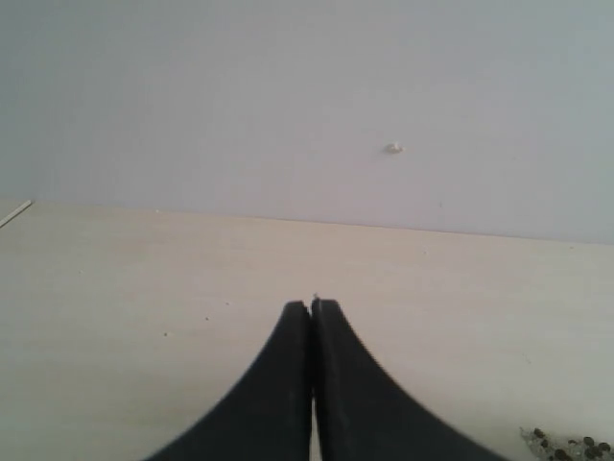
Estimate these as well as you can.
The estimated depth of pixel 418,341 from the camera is 47 centimetres.
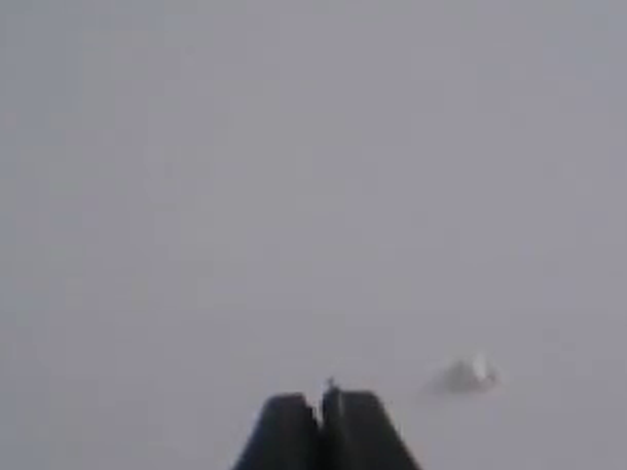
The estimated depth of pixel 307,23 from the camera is 37 centimetres.
